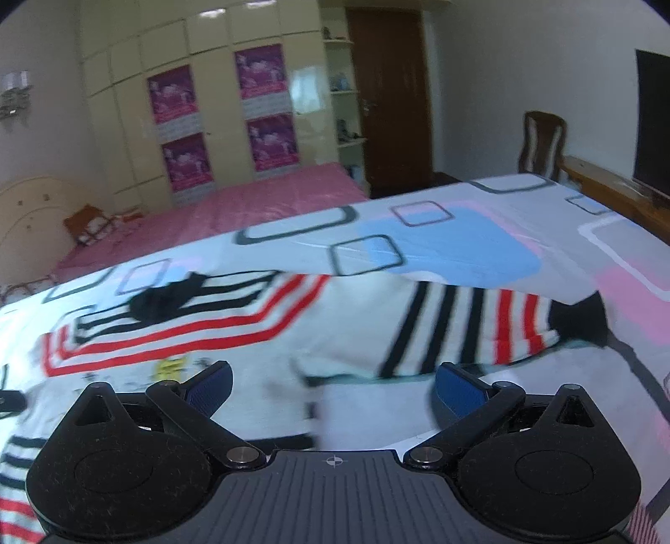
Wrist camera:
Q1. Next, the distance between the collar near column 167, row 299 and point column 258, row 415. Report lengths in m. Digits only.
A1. 0.280

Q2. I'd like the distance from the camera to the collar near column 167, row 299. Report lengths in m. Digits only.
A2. 0.433

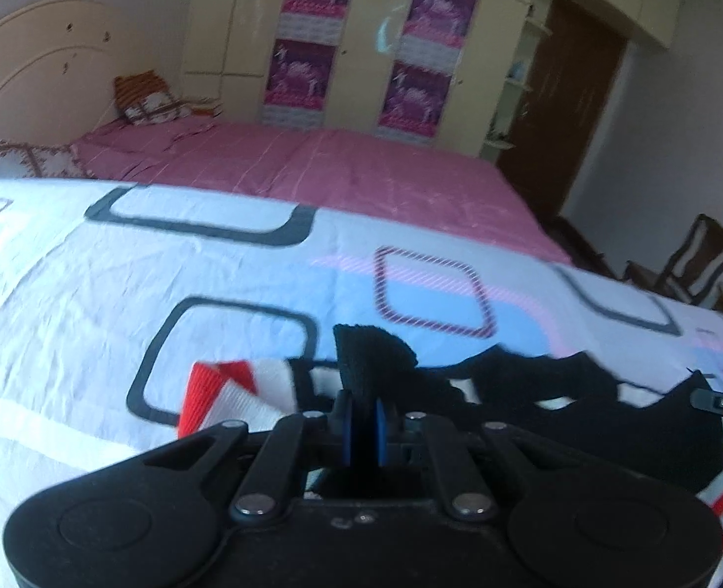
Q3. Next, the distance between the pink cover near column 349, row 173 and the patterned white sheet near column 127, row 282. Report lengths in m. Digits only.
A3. 1.021

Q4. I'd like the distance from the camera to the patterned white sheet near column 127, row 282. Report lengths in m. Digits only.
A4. 0.243

